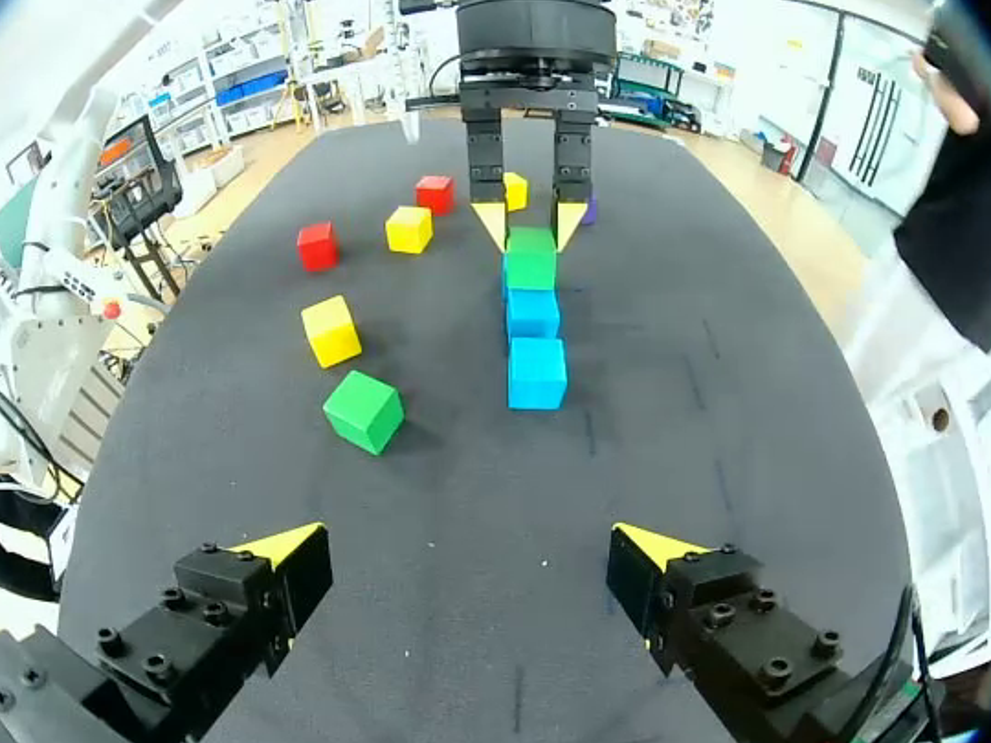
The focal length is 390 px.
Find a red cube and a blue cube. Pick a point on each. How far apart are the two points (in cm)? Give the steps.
Red cube: pixel (314, 243), depth ~ 28.6 cm
Blue cube: pixel (534, 360), depth ~ 21.2 cm
Difference in the image plane ~ 20.1 cm
Depth difference = 28.6 - 21.2 = 7.4 cm
Total distance = sqrt(difference in the image plane**2 + depth difference**2) = sqrt(20.1**2 + 7.4**2) = 21.4 cm
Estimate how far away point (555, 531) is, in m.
0.19
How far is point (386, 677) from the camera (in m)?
0.14
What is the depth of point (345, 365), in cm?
24.8
